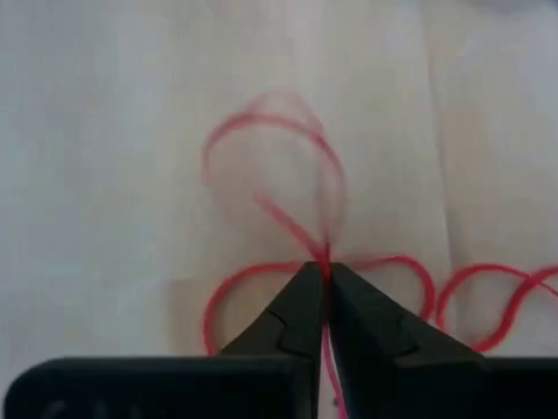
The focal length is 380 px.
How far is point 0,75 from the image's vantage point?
0.115m

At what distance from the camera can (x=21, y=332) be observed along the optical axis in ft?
0.360

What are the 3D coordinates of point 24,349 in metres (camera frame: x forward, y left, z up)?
(0.109, 0.073, -0.040)

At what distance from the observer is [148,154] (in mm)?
115

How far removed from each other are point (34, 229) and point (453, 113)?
134mm

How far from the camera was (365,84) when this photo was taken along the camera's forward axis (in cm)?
11.9

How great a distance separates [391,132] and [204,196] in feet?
0.202

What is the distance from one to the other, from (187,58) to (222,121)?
22 mm

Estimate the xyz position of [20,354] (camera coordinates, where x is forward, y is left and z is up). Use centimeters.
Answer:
(10.9, 7.4, -4.2)

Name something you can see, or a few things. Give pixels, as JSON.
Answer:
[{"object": "red band", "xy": [294, 226]}]

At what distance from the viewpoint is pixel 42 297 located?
0.111 metres

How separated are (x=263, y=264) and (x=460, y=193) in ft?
0.217

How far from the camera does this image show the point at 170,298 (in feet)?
0.367

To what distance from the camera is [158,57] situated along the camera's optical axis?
0.383 ft

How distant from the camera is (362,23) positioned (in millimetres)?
120
